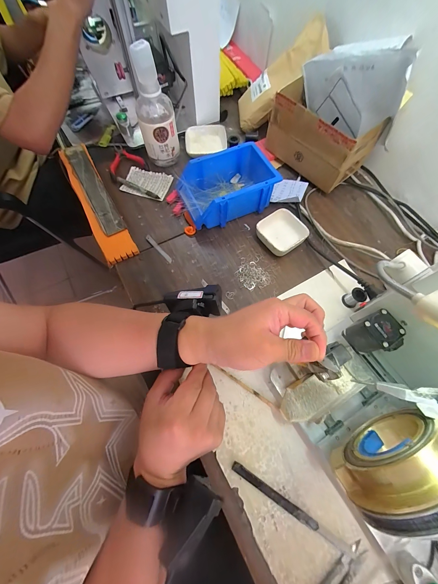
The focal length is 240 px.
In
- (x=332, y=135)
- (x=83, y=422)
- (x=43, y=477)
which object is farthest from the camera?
(x=332, y=135)

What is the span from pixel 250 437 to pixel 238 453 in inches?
1.10

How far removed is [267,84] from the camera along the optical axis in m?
0.577

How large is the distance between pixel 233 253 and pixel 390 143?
1.242 ft

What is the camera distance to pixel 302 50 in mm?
523

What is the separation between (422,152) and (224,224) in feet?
1.316

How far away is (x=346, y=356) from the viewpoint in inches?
11.14

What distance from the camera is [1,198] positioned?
1.905ft

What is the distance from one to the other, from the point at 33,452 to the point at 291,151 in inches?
25.28

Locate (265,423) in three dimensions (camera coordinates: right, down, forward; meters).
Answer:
(0.071, 0.201, 0.366)

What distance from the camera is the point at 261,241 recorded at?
480mm

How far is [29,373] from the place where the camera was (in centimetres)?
23.9

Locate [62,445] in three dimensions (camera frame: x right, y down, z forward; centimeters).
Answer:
(-16.7, 16.3, 25.5)

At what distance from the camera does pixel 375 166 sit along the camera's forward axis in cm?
51.5

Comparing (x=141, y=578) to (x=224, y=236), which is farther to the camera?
(x=224, y=236)

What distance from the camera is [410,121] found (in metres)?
0.442

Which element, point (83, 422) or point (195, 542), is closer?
point (195, 542)

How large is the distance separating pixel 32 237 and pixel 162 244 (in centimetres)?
54.3

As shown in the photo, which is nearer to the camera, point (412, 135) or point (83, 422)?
point (83, 422)

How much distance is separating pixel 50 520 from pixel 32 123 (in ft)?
2.040

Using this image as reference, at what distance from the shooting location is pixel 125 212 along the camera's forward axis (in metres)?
0.521

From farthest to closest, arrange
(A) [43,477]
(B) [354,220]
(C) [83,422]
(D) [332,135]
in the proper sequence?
(B) [354,220]
(D) [332,135]
(C) [83,422]
(A) [43,477]

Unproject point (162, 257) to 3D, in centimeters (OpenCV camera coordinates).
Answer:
(-11.3, -6.8, 47.4)
